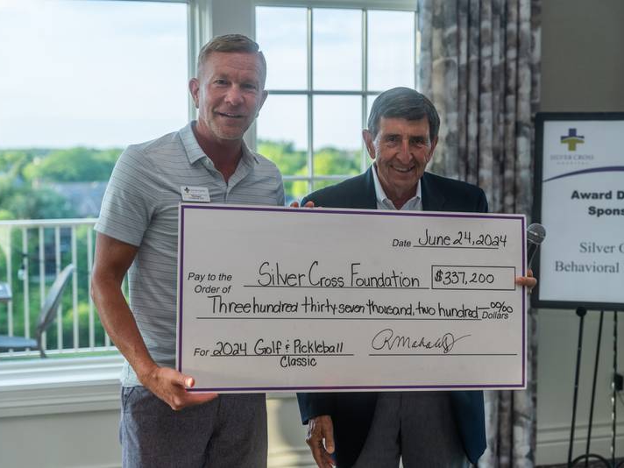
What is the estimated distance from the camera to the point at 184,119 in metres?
3.12

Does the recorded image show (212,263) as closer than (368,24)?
Yes

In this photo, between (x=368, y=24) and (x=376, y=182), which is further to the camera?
(x=368, y=24)

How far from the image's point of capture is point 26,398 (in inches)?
109

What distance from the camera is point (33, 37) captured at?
417 cm

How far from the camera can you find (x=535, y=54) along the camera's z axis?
2928 millimetres

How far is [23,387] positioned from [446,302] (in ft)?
6.54

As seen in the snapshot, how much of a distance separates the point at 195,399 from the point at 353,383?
0.36m

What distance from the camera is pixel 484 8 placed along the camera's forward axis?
2841 millimetres

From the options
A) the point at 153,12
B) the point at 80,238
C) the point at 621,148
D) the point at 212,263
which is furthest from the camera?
the point at 80,238

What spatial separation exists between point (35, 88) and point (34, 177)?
1406 millimetres

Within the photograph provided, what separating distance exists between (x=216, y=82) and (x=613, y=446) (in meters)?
2.34

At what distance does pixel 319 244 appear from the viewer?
150cm

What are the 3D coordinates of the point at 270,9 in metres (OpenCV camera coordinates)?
(-0.19, -1.01, 2.99)

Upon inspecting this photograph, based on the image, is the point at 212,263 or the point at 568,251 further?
the point at 568,251

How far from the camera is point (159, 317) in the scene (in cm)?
153

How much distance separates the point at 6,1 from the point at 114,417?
8.10ft

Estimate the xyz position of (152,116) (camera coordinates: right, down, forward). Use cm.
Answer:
(-83, -61, 347)

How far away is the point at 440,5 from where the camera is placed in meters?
2.84

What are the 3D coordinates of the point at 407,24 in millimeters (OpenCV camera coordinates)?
(450, -993, 3150)

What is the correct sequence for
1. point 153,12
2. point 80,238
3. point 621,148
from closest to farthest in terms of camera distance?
point 621,148 < point 153,12 < point 80,238

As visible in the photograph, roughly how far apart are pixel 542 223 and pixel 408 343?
59.6 inches

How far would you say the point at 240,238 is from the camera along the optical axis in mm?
1464
